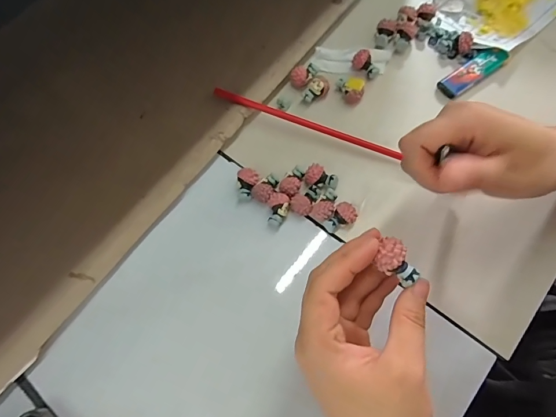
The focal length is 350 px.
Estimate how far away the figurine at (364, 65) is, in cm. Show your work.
Edge pixels: (357, 51), (372, 79)
Real span ~ 3.2 cm
Apparent span = sqrt((372 - 357)**2 + (79 - 51)**2) = 32 px
Distance = focal length * real span / apparent span = 350 * 3.2 / 32 = 35.0 cm
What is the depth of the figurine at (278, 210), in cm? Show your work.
Edge pixels: (281, 192), (276, 228)
Real span ~ 3.1 cm
Apparent span = sqrt((281 - 276)**2 + (228 - 192)**2) = 36 px
Distance = focal length * real span / apparent span = 350 * 3.1 / 36 = 30.1 cm
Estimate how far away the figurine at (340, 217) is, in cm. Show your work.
Edge pixels: (348, 202), (333, 232)
Real span ~ 2.9 cm
Apparent span = sqrt((348 - 333)**2 + (232 - 202)**2) = 34 px
Distance = focal length * real span / apparent span = 350 * 2.9 / 34 = 29.9 cm
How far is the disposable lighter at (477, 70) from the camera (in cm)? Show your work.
Edge pixels: (444, 95), (502, 49)
Real span ~ 7.3 cm
Apparent span = sqrt((502 - 444)**2 + (95 - 49)**2) = 74 px
Distance = focal length * real span / apparent span = 350 * 7.3 / 74 = 34.5 cm
